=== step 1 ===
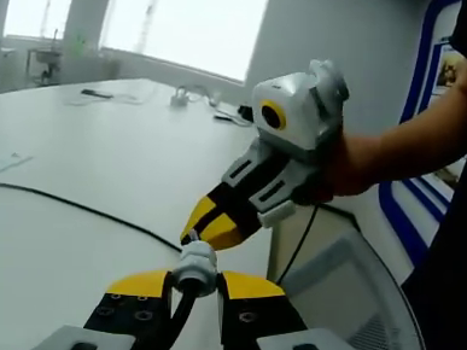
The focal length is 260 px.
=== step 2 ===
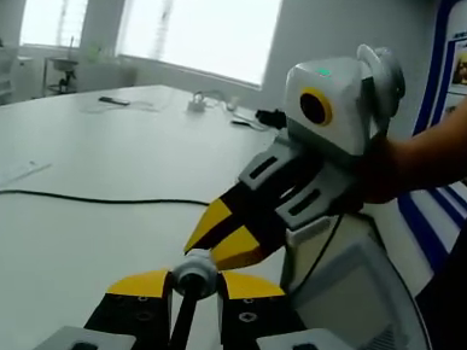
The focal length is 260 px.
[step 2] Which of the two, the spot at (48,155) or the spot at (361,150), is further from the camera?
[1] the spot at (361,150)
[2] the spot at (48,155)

2

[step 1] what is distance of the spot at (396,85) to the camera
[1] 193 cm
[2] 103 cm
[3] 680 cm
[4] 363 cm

1

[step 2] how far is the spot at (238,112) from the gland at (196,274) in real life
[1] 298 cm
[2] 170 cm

2

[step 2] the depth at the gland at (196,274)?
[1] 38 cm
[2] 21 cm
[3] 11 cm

3

